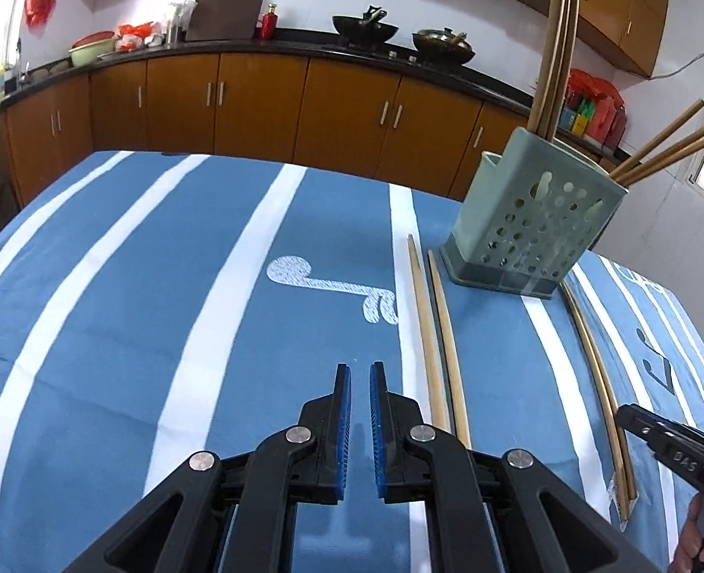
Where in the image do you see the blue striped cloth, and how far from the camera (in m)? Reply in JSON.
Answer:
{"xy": [159, 320], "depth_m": 0.173}

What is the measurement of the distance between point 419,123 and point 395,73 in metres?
0.252

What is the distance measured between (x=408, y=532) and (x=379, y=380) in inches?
3.50

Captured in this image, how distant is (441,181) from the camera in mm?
1406

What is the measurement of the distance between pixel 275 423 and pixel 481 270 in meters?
0.205

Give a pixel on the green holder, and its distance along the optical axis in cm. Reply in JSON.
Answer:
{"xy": [530, 218], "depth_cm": 21.6}

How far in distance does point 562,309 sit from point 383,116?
3.870 feet

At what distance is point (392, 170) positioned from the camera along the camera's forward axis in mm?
1370

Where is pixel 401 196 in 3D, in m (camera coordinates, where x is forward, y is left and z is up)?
(0.364, -0.059, 0.108)

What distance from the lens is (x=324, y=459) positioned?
0.067 m

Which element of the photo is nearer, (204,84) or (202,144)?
(204,84)

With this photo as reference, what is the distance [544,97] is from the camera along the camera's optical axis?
0.141 metres

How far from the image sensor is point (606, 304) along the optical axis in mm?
316

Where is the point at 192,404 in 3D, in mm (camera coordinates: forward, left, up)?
(142, 85, -62)

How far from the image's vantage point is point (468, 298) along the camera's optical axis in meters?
0.254

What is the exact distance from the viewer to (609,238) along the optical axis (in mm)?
1504

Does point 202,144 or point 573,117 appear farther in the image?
point 573,117

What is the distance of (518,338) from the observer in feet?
0.754
